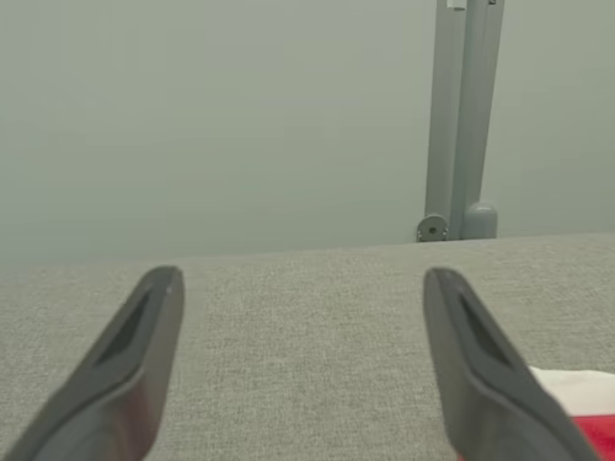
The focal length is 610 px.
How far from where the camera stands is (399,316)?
1.011ft

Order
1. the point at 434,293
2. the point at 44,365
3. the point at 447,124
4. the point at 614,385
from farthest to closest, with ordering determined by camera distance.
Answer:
the point at 447,124
the point at 44,365
the point at 614,385
the point at 434,293

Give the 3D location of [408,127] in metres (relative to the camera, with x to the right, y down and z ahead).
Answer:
(0.110, -0.112, 0.662)

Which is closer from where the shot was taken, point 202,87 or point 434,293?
point 434,293

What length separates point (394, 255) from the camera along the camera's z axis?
381 millimetres

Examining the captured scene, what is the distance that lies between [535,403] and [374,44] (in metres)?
0.58

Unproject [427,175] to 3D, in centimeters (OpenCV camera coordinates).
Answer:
(13.6, -6.2, 69.1)

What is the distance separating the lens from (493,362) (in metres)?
0.08

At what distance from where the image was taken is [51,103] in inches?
24.29

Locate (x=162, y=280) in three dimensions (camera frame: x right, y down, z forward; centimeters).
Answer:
(-2.4, 0.8, 9.9)

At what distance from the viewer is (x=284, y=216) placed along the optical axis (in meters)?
0.70

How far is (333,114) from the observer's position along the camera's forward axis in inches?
25.53

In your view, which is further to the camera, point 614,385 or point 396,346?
point 396,346

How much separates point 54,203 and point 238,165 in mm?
210

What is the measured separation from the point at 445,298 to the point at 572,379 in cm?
17.0

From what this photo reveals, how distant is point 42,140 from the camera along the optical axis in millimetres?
633

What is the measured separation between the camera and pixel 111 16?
585mm

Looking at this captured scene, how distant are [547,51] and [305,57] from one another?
0.26 m

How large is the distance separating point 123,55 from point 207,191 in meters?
0.17

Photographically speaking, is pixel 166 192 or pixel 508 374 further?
pixel 166 192

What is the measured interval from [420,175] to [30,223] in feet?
1.46

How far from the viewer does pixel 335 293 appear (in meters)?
0.33

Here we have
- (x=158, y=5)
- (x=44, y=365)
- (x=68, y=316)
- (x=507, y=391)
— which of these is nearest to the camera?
(x=507, y=391)
